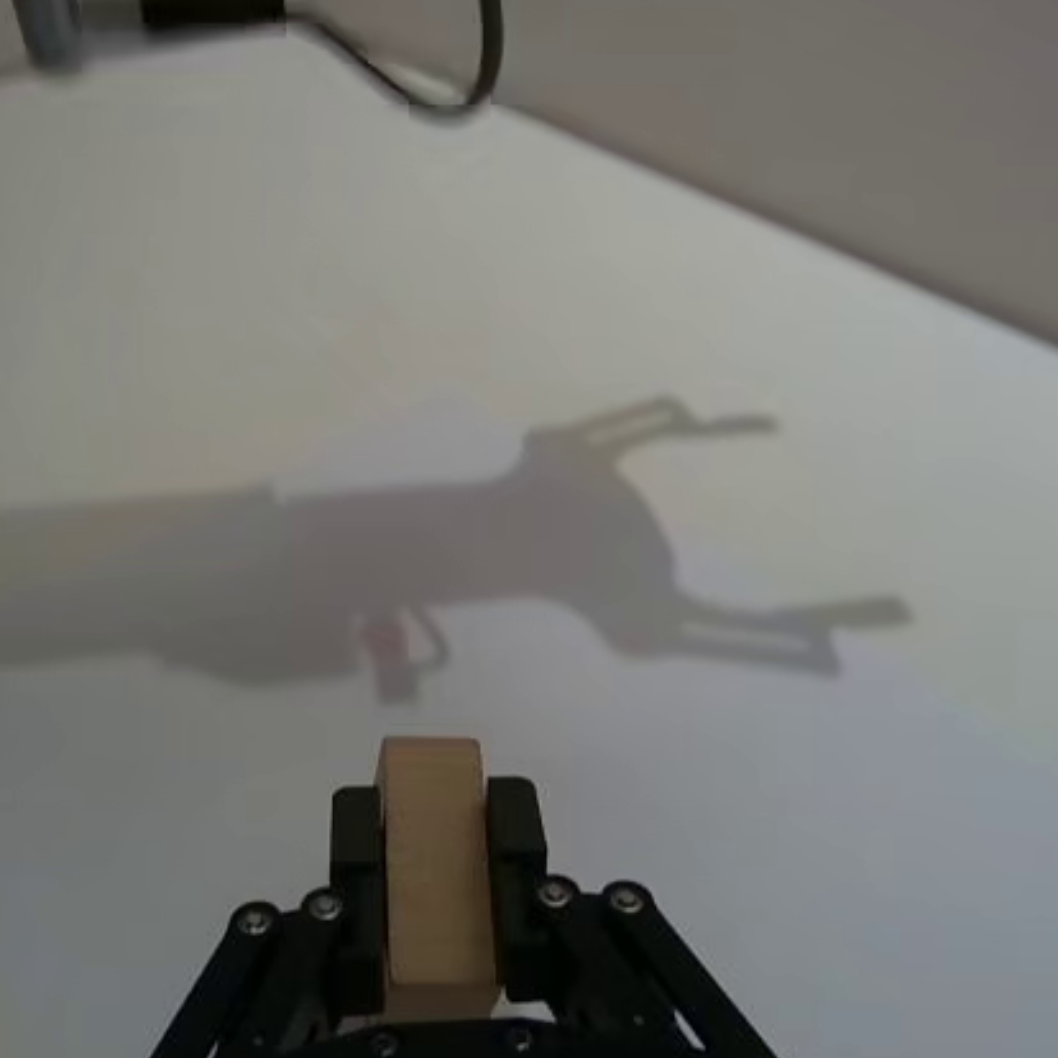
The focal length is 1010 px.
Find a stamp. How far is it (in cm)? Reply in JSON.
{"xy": [433, 880], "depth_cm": 15.7}
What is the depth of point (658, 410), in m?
0.351
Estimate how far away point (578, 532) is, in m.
0.303
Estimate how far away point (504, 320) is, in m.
0.393
